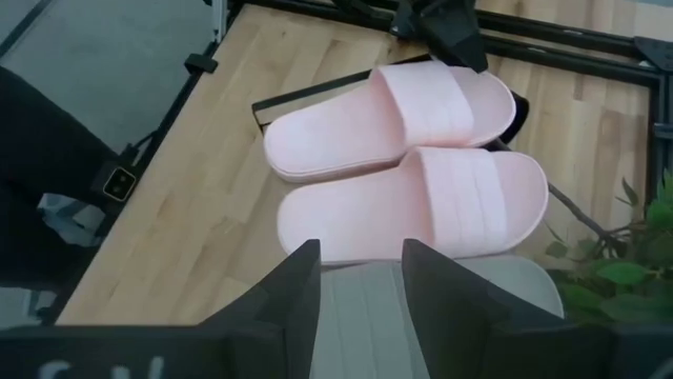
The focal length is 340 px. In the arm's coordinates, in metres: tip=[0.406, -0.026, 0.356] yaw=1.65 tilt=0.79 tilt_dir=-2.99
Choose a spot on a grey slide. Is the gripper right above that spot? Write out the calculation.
Grey slide: at (364, 311)
Spot straight below the gripper: (362, 306)
Error right in the picture: about 0.001 m
Error up in the picture: about -0.003 m
Picture right, in the arm's axes = (cos(yaw), sin(yaw)) = (cos(1.65), sin(1.65)) = (-0.079, 0.997)
Picture up, in the arm's axes = (-sin(yaw), cos(yaw)) = (-0.997, -0.079)
Move = error right * picture right + error up * picture up = 0.001 * (-0.079, 0.997) + (-0.003) * (-0.997, -0.079) = (0.003, 0.001) m
Goal = tip + move = (0.406, -0.026) + (0.003, 0.001) = (0.409, -0.025) m
Length of the move = sqrt(0.003^2 + 0.001^2) = 0.003 m
Lined up (within 0.02 m)? 0.003 < 0.02, so yes
